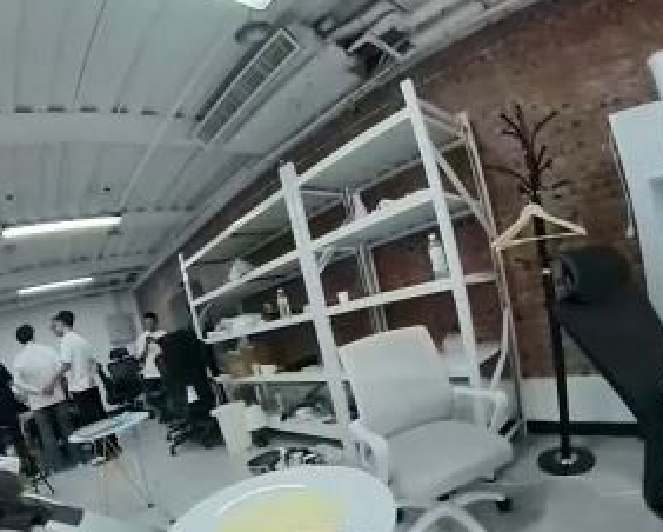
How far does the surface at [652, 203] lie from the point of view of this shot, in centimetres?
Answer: 100.4
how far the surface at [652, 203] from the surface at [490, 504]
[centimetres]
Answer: 132.8
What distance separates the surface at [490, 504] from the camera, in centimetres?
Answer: 119.6
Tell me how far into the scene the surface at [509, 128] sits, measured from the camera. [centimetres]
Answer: 192.5
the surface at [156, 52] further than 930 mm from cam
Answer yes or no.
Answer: yes
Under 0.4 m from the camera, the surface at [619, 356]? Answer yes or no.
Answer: no
